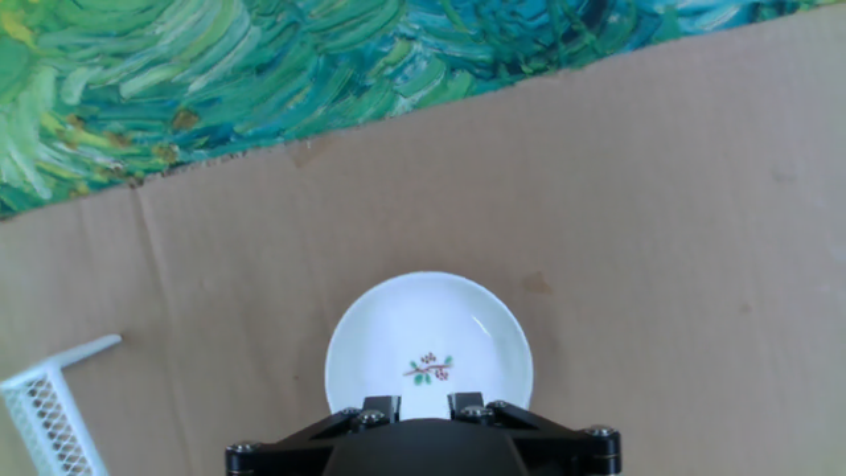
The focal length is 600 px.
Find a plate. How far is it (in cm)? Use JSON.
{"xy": [427, 343], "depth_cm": 31.1}
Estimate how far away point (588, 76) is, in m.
0.312
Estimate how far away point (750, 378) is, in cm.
31.5
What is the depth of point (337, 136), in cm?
31.4
